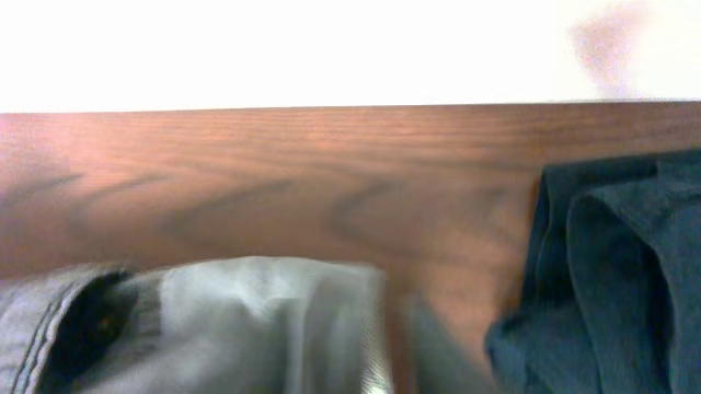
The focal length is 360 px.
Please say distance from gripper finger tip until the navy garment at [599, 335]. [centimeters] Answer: 12.5 cm.
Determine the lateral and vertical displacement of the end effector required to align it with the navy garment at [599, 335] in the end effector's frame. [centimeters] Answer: Right by 10.9 cm / down by 4.7 cm.
